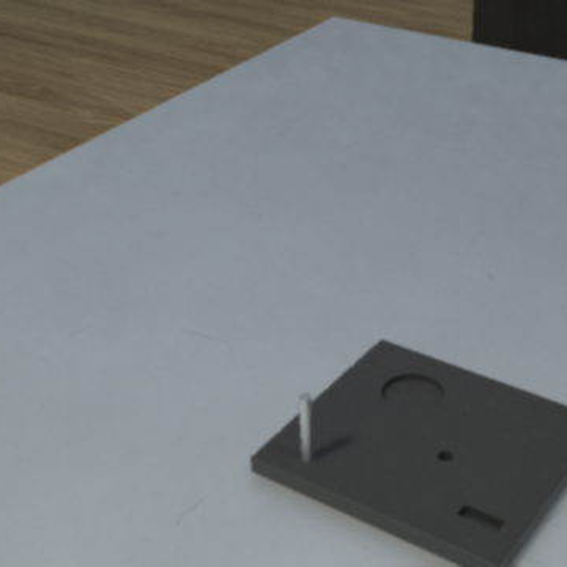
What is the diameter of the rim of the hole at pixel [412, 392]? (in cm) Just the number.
2.9
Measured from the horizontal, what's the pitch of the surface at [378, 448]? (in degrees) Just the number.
0
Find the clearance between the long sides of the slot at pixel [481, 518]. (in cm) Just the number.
0.7
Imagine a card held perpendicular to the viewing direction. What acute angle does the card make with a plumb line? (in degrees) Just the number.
32
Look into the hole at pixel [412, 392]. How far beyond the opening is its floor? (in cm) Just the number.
0.4
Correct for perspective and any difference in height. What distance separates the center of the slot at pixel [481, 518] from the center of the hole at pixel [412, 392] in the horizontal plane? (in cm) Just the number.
8.5
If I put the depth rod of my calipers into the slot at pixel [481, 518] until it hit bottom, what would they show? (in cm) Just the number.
0.5
